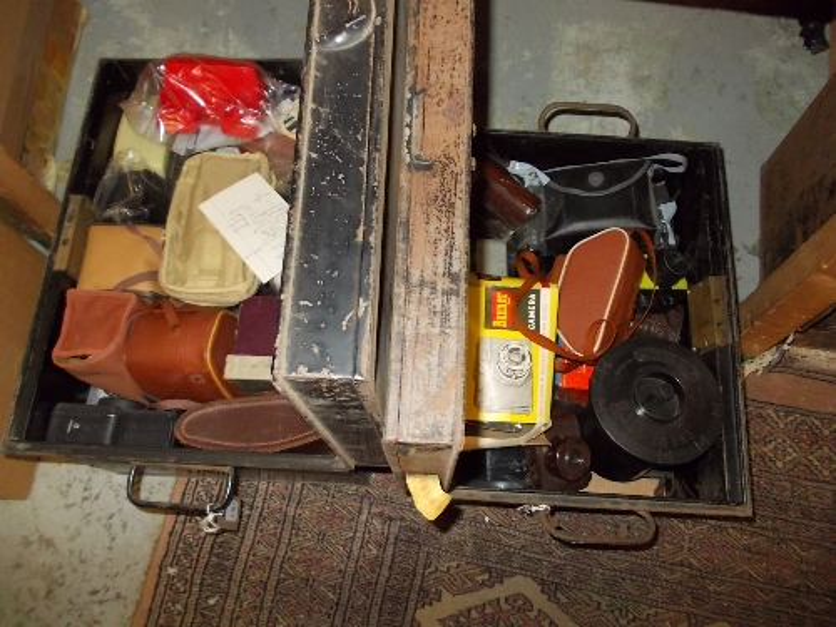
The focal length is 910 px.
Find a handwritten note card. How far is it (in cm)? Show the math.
Pixel: (251, 223)
Opposite edges: (233, 186), (276, 275)
Size in pixels = √((276 - 233)² + (275 - 186)²) = 99 px
Physical size ≈ 9.9 cm
Distance = focal length × physical size / size in pixels = 910 × 9.9 / 99 = 91.0 cm
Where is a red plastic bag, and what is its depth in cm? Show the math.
Pixel: (209, 104)
Opposite edges: (122, 102), (296, 104)
Size in pixels = √((296 - 122)² + (104 - 102)²) = 174 px
Physical size ≈ 18.7 cm
Distance = focal length × physical size / size in pixels = 910 × 18.7 / 174 = 97.8 cm
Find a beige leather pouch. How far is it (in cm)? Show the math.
Pixel: (199, 238)
Opposite edges: (198, 303), (216, 152)
Size in pixels = √((216 - 198)² + (303 - 152)²) = 152 px
Physical size ≈ 15.1 cm
Distance = focal length × physical size / size in pixels = 910 × 15.1 / 152 = 90.4 cm
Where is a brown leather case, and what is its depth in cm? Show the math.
Pixel: (244, 425)
Opposite edges: (174, 427), (308, 425)
Size in pixels = √((308 - 174)² + (427 - 425)²) = 134 px
Physical size ≈ 12.3 cm
Distance = focal length × physical size / size in pixels = 910 × 12.3 / 134 = 83.5 cm
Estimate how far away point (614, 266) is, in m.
0.926
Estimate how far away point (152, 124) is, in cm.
98.5
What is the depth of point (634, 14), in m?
1.194
